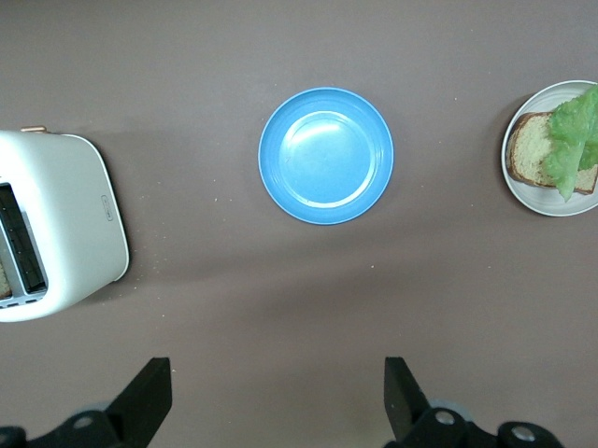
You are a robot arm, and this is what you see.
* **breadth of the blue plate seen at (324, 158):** 7.8in.
